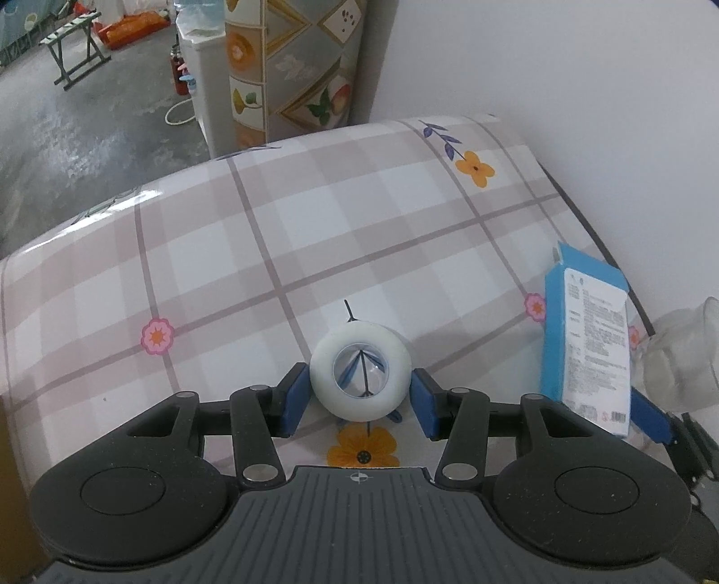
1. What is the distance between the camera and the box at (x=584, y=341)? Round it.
Approx. 7 inches.
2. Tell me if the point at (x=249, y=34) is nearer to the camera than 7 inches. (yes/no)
No.
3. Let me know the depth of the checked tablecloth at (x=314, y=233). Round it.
Approx. 8 inches.
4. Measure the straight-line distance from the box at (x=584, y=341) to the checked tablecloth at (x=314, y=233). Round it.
Approx. 7 inches.
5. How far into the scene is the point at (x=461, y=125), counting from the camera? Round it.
Approx. 10 inches.
